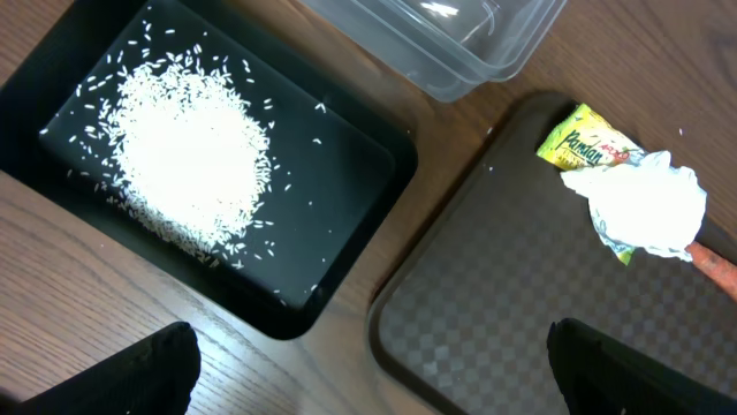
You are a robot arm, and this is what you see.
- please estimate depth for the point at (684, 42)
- Around 38.5 centimeters.
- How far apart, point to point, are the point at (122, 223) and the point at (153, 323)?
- It's about 8.5 centimeters.
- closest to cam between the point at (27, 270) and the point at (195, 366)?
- The point at (195, 366) is closer to the camera.
